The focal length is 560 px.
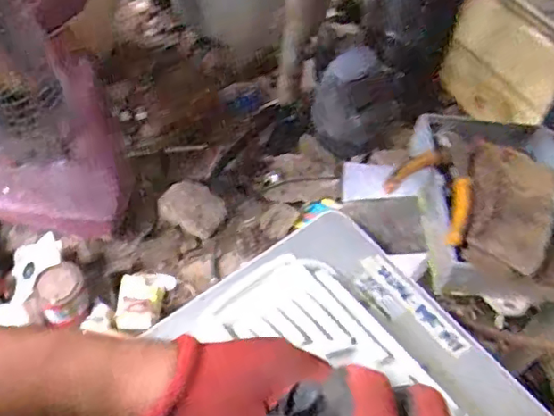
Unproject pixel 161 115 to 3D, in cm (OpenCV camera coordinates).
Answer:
(-25.2, -20.2, 123.4)

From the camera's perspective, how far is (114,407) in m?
0.32

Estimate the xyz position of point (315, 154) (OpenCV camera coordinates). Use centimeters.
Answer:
(7.8, -10.8, 114.1)

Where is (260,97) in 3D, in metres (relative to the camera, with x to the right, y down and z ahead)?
(-0.035, -0.237, 1.210)

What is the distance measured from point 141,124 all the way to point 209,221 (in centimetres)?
34.6

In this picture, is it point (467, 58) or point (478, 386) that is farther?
point (467, 58)

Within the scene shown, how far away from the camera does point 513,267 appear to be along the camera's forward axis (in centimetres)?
50.3

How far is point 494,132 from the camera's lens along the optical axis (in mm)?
697

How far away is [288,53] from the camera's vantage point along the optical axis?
3.724 feet

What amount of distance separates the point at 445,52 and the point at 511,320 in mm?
816

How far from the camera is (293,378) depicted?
1.095ft

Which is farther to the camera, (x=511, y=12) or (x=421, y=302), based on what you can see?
(x=511, y=12)

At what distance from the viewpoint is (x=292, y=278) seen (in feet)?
1.58

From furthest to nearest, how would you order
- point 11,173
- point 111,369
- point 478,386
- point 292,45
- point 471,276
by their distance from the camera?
point 292,45 → point 11,173 → point 471,276 → point 478,386 → point 111,369

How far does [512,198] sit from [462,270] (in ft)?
0.28

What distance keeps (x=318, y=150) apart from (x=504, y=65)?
42.1 centimetres

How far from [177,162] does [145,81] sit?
0.823 ft

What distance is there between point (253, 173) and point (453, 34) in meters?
0.54

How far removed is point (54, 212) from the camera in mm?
903

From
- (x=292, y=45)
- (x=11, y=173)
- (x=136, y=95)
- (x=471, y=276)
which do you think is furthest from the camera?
(x=136, y=95)

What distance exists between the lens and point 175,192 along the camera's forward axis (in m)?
1.02

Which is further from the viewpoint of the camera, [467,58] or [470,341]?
[467,58]

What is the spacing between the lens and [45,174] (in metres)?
0.90
